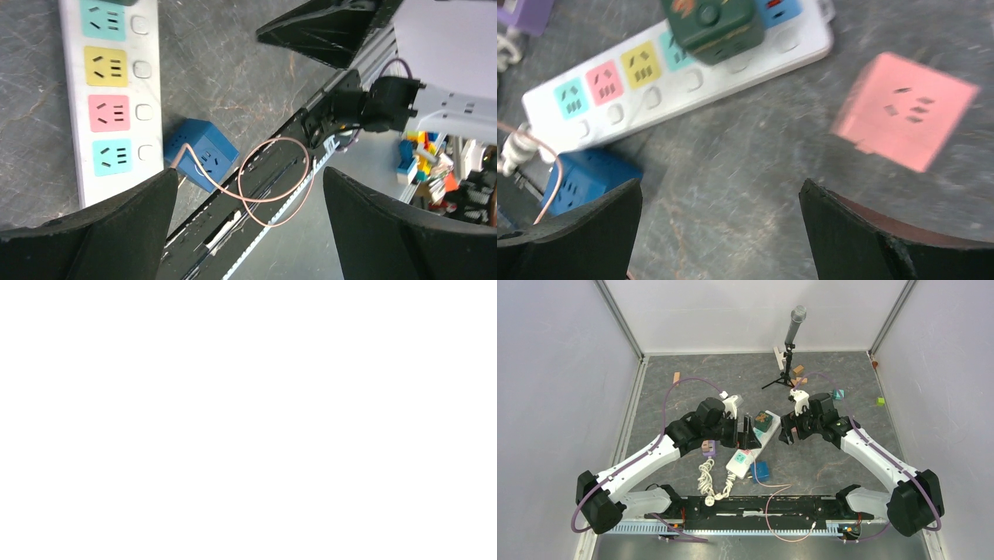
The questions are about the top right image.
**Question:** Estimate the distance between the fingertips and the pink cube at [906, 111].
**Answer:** 12.6 cm

